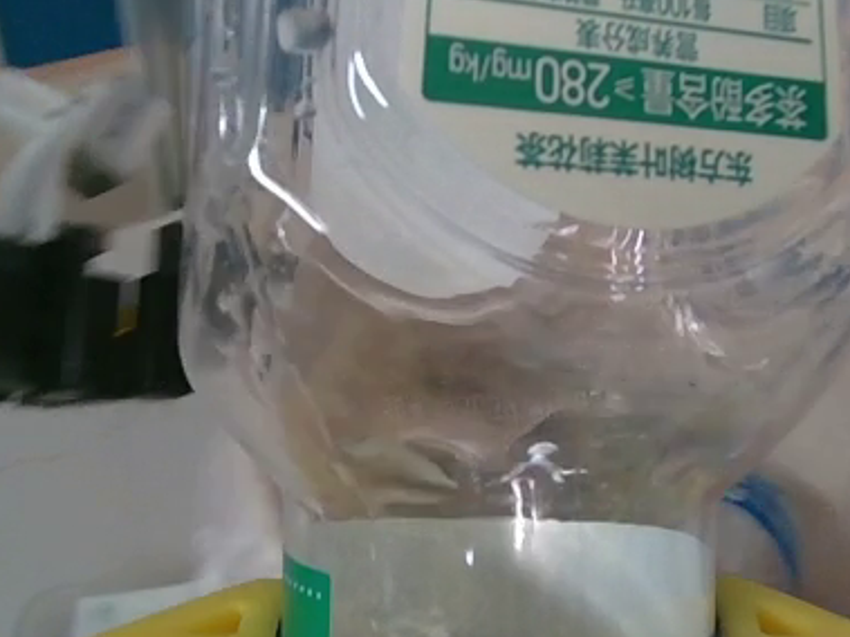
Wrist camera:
1. If this photo were rotated 180 degrees, would the bottle near (548, 90) end up to the left or right of the green-edged label near (308, 588)?
left
2. Is the x-value of the bottle near (548, 90) larger than that of the green-edged label near (308, 588) in the image?
yes
3. If pixel rows were numbered from the bottom of the photo upward, which of the bottle near (548, 90) or the green-edged label near (308, 588) would sit on a higher-numbered row?
the bottle
